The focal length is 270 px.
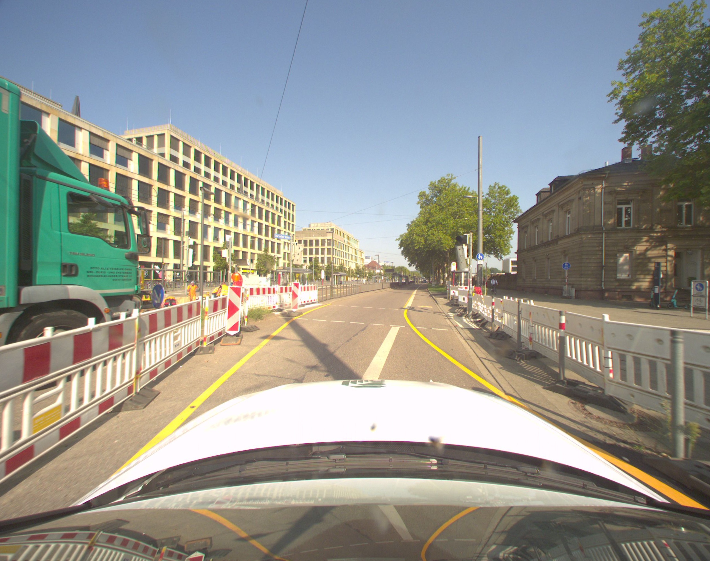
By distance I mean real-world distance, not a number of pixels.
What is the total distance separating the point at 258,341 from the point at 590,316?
15085 millimetres

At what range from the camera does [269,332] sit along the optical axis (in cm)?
793

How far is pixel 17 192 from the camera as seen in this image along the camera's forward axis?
10.0 feet

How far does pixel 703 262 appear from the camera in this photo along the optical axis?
1915 centimetres

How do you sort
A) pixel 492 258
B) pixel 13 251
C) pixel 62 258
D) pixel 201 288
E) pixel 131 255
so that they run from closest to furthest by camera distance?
1. pixel 13 251
2. pixel 62 258
3. pixel 131 255
4. pixel 201 288
5. pixel 492 258

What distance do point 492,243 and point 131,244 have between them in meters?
45.5

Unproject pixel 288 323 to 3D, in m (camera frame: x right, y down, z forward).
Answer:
(-2.57, 1.57, 9.58)

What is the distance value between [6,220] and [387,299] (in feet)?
68.9

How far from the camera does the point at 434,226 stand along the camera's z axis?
38.1 m

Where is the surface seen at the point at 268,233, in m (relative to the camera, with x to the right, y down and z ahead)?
(-23.26, -11.25, 67.25)

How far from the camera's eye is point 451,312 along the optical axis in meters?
14.2

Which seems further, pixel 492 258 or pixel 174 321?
pixel 492 258

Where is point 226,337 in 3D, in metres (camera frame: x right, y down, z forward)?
(-3.17, 1.36, 6.28)

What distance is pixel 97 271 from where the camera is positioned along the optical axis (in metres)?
4.09

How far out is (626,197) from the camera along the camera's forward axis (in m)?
20.4

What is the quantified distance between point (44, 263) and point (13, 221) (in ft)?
1.98

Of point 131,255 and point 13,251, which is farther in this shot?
point 131,255

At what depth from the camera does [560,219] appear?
25091mm

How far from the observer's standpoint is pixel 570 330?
13.5 ft

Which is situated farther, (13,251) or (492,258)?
(492,258)

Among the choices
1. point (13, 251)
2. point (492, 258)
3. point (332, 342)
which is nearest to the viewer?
point (13, 251)

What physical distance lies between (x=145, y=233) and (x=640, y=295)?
29279 millimetres

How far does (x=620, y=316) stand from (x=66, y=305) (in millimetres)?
18927
